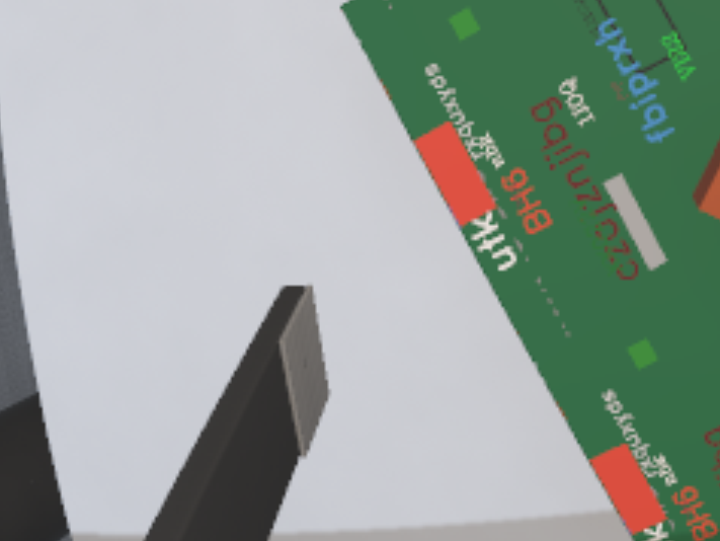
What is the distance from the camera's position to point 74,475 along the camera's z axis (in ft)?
1.347

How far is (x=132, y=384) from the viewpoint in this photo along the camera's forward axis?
0.392m

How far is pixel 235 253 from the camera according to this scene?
1.204 ft

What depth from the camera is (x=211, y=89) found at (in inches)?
14.12

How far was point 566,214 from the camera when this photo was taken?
0.297 m

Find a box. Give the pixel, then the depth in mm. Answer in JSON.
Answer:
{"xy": [639, 77], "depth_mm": 283}

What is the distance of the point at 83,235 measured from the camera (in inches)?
15.22

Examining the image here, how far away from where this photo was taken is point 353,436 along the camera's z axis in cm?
36.6
